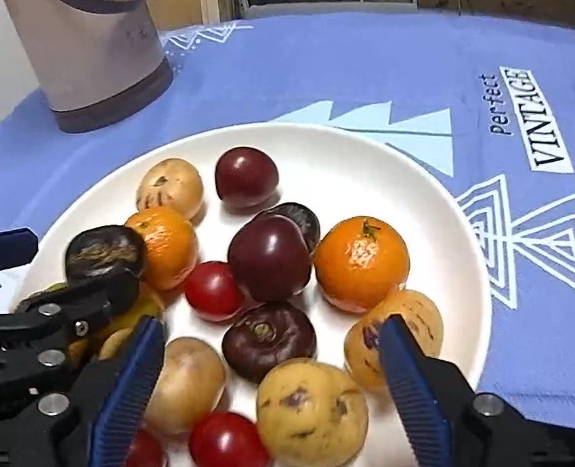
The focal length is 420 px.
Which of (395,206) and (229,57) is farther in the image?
(229,57)

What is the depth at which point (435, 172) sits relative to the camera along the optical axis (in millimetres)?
280

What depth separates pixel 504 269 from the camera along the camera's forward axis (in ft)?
0.708

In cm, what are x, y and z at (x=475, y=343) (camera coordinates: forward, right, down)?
(15.5, 7.8, 4.6)

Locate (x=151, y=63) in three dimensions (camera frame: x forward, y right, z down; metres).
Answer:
(0.419, -0.151, -0.188)

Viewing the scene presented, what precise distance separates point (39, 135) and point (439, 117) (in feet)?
1.462

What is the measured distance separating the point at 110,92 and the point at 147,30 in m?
0.082

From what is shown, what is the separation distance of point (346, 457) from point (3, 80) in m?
1.551

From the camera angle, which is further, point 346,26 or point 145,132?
point 346,26

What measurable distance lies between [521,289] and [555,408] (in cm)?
7.2

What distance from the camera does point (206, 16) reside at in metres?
1.192

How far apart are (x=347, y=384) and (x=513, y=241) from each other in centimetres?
14.9

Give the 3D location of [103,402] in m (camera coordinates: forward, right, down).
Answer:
(0.076, -0.038, 0.036)

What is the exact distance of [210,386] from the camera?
15.9 cm

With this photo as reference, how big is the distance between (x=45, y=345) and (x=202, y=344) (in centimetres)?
7.9

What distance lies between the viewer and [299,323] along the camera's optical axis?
7.24 inches

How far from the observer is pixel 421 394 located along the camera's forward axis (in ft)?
0.274

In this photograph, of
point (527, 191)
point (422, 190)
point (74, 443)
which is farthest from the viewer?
point (527, 191)

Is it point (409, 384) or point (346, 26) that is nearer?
point (409, 384)

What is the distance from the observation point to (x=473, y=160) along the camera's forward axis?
11.05 inches

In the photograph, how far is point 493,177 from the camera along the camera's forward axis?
0.873ft

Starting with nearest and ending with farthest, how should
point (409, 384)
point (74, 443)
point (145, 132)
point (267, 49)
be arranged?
point (74, 443) → point (409, 384) → point (145, 132) → point (267, 49)

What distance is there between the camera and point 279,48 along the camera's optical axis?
0.454 meters
